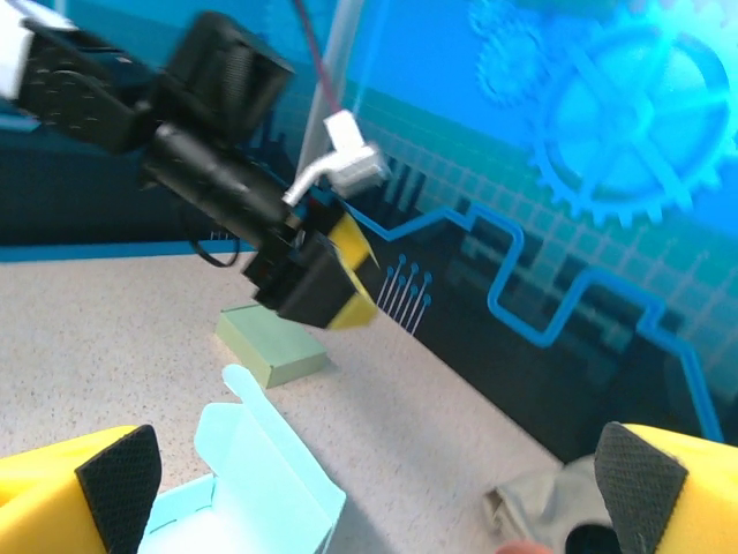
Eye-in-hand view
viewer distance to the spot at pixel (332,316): 31.3 centimetres
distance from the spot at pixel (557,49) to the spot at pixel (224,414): 67.1 centimetres
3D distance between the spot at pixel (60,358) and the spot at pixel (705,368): 82.8 centimetres
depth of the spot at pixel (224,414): 42.5 centimetres
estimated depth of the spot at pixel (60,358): 58.3 centimetres
